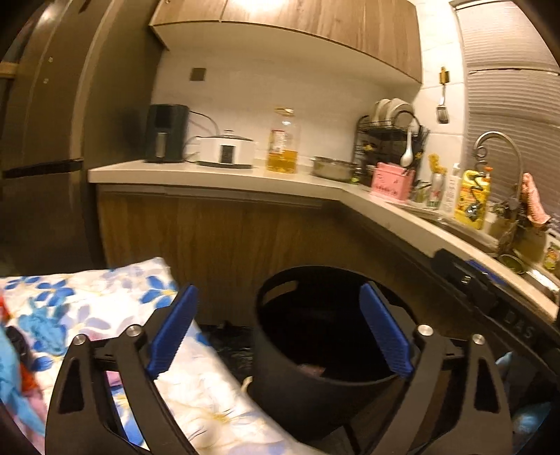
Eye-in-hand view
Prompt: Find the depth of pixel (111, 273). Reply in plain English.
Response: Pixel (111, 273) lies at roughly 343 mm from the camera.

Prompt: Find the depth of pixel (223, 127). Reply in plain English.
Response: Pixel (223, 127) lies at roughly 1129 mm from the camera.

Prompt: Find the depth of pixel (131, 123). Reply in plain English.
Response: Pixel (131, 123) lies at roughly 830 mm from the camera.

